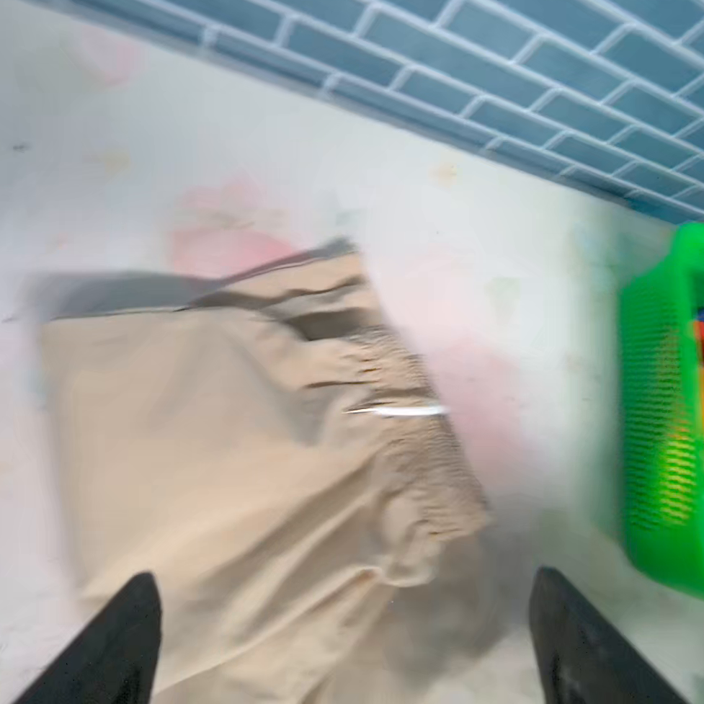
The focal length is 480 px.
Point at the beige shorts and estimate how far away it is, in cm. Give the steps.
Pixel: (260, 471)
Edge pixels: (72, 540), (458, 446)
Size in the image = √((458 - 72)² + (540 - 446)²) = 397 px
Actual size ≈ 29.1 cm
Distance = focal length × actual size / size in the image = 480 × 29.1 / 397 = 35.2 cm
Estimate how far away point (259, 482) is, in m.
0.346
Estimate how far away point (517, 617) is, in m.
0.416
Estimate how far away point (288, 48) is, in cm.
45.8
